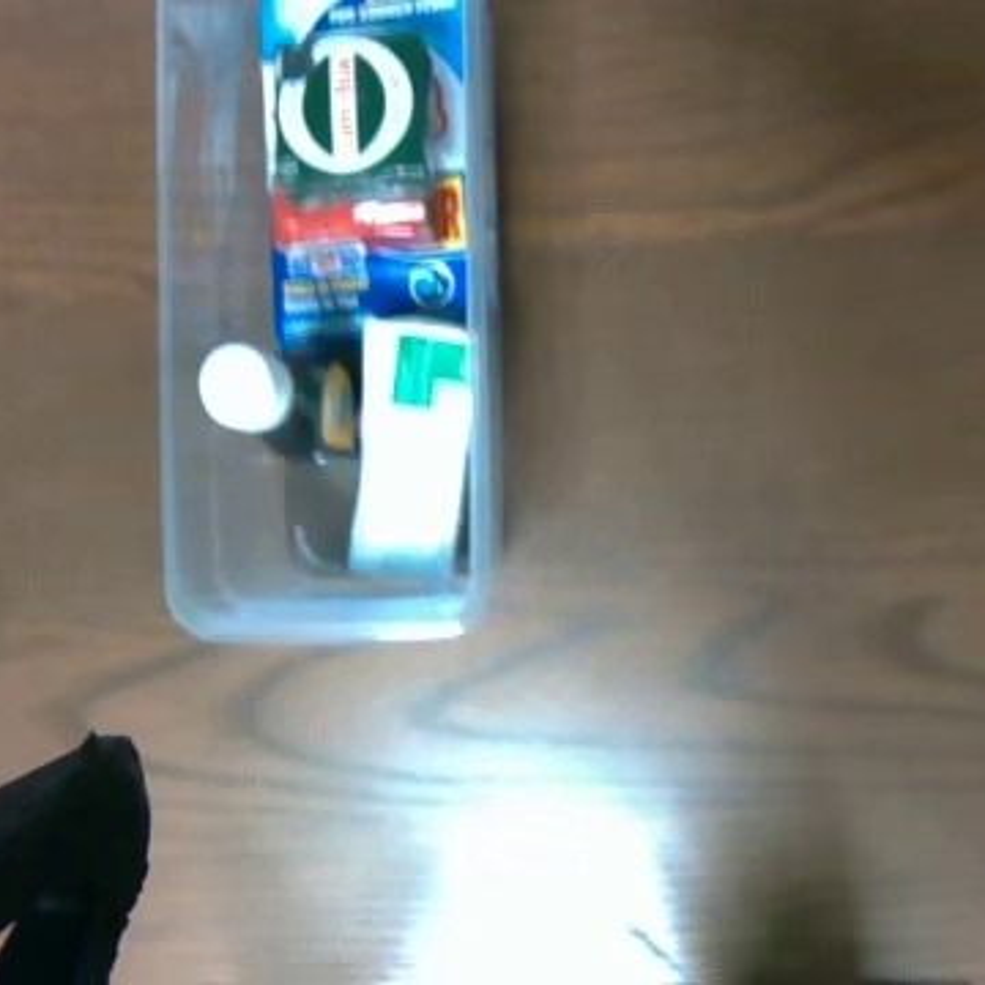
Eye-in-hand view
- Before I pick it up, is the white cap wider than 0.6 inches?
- Yes.
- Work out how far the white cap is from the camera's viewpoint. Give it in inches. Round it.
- 13 inches.
